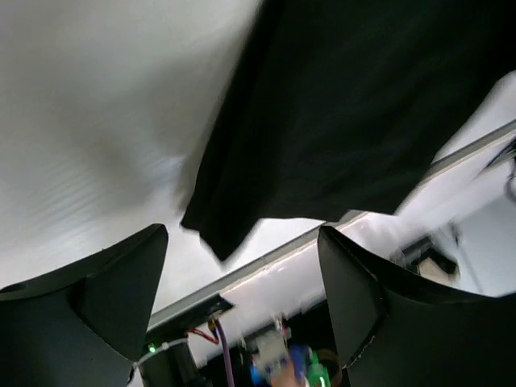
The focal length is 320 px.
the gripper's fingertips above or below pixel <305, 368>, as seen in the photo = above
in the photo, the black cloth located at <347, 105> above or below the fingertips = above
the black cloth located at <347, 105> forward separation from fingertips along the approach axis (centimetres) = 4.6
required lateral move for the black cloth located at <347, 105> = right
